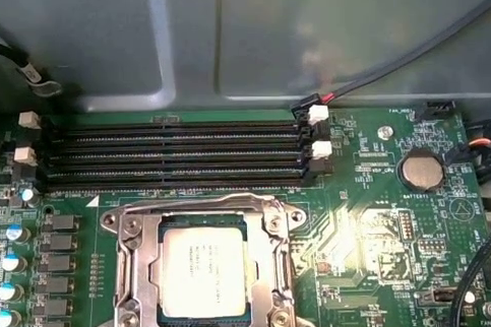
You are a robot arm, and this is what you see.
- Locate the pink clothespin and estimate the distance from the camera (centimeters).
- The camera can't see the pink clothespin from here.
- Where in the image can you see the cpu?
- (203, 269)
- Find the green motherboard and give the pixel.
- (371, 280)
